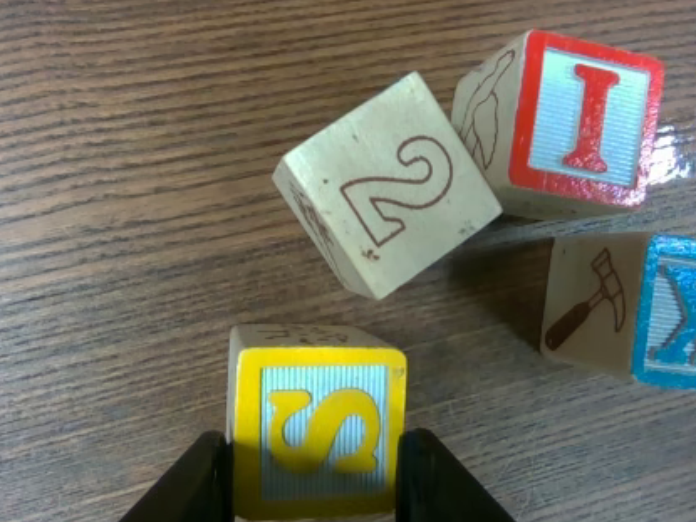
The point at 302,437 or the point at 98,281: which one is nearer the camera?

the point at 302,437

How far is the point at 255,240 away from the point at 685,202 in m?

~0.111 meters

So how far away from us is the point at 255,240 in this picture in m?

~0.121 meters

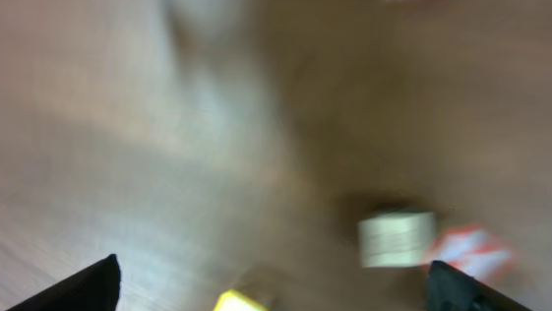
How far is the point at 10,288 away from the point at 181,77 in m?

~0.254 meters

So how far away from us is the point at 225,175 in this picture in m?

~0.241 meters

